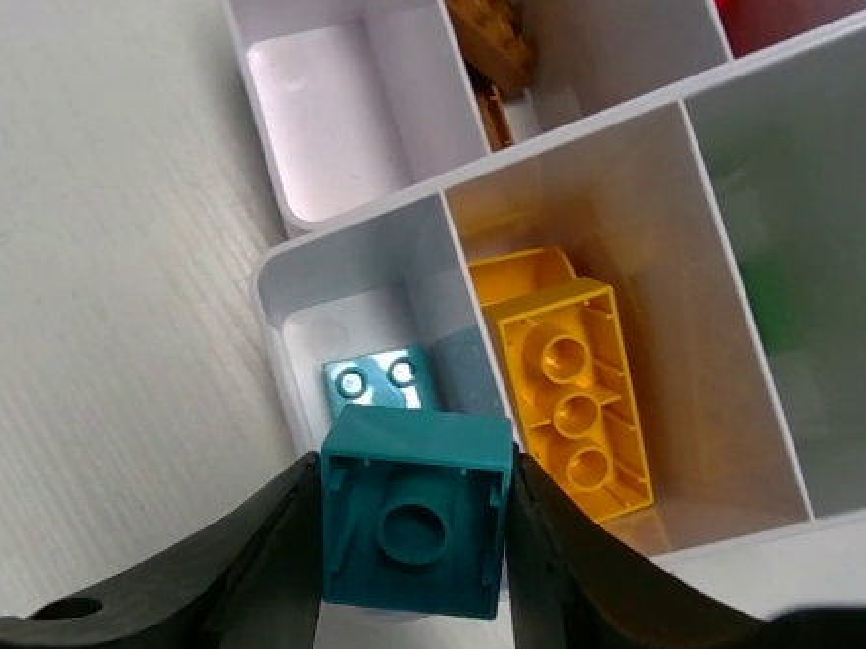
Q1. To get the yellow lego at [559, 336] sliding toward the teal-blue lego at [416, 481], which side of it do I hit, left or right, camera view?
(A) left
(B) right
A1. (B)

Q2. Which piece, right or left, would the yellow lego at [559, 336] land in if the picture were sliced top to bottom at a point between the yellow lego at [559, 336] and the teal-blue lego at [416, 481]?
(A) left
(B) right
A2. (B)

